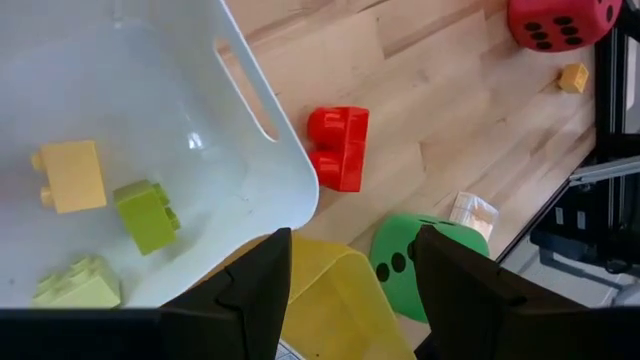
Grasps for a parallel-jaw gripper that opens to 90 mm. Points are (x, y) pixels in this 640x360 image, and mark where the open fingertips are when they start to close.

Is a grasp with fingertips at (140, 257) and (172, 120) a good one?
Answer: No

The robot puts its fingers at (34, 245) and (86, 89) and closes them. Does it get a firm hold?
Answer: Yes

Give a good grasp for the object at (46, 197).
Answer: [[8, 181], [125, 163]]

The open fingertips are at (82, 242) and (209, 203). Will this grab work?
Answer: Yes

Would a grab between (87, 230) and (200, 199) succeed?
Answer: Yes

